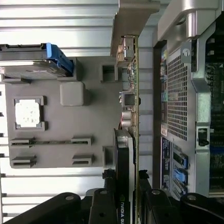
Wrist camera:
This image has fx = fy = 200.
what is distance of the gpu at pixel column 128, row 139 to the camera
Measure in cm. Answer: Its depth is about 13.7 cm.
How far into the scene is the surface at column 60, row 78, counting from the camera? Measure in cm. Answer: About 34.6 cm from the camera.
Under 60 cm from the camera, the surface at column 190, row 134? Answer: Yep
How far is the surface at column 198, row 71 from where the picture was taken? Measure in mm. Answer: The camera is 235 mm from the surface at column 198, row 71.
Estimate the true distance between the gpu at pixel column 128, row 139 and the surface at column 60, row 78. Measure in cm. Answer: Close to 24.3 cm.
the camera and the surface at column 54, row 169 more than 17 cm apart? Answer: Yep
